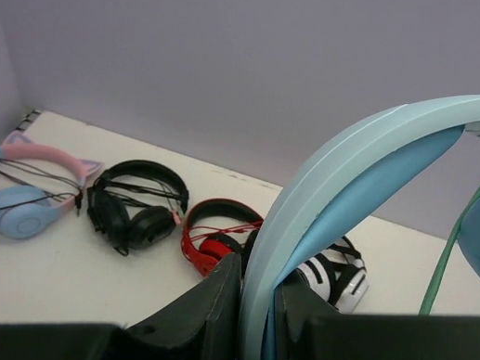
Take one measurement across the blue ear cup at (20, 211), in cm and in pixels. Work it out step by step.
Real size ≈ 7.9 cm
Opposite edges: (16, 186), (26, 237)
Apparent size = √((26 − 16)² + (237 − 186)²) = 52 px
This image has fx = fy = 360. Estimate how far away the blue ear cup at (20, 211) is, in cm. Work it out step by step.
Depth = focal length × real size ÷ apparent size = 360 × 7.9 ÷ 52 = 54.7 cm
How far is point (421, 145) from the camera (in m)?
0.10
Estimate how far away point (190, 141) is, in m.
0.77
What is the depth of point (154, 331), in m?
0.07
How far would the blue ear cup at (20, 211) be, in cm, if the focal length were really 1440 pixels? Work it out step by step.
Depth = focal length × real size ÷ apparent size = 1440 × 7.9 ÷ 52 = 218.8 cm
